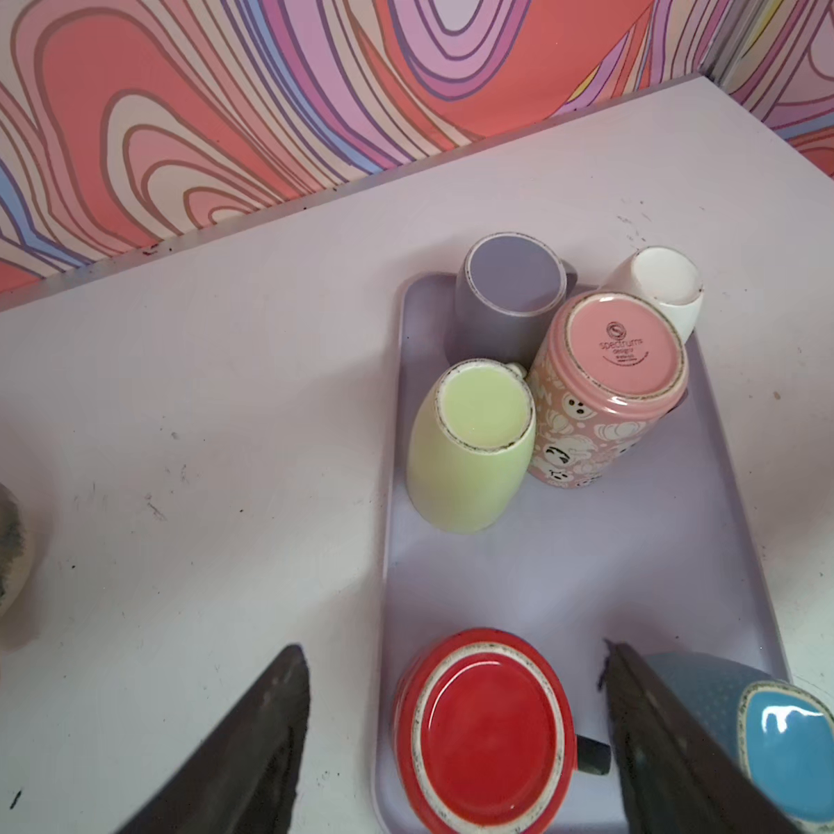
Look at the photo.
Measured sideways from the fingers, the position of the lilac tray at (626, 560) is thirteen centimetres to the right.
Laterally, the blue mug at (774, 728) lies away from the gripper tips by fourteen centimetres to the right.
For the arm to point straight at the blue mug at (774, 728), its up/down shift in the gripper's own frame is twelve centimetres down.
